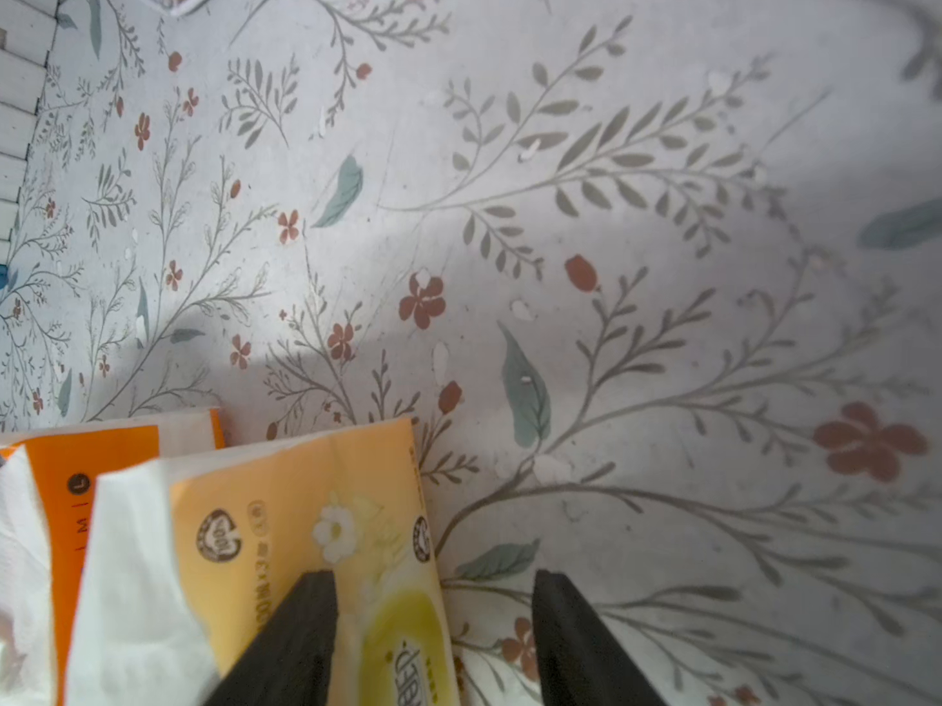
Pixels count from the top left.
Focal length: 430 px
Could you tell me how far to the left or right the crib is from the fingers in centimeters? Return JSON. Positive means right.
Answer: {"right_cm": -28.6}
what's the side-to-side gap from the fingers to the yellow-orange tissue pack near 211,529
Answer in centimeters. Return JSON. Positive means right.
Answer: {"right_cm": -4.2}
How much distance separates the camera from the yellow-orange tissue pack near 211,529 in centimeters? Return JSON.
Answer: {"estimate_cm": 8.1}
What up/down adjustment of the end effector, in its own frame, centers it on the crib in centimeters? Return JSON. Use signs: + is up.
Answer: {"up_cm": 11.8}
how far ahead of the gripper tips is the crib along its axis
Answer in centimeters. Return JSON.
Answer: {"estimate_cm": 27.6}
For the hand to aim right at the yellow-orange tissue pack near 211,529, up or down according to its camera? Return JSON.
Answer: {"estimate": "up"}
